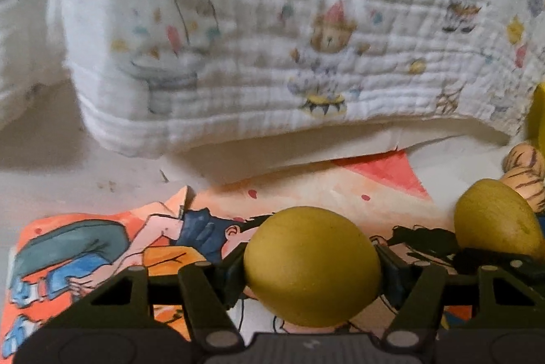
Is the round yellow-green fruit near (311, 265) more than 0.9 in wide, edge to edge? Yes
Give me the range from the camera to the round yellow-green fruit near (311, 265). Roughly 4 in.
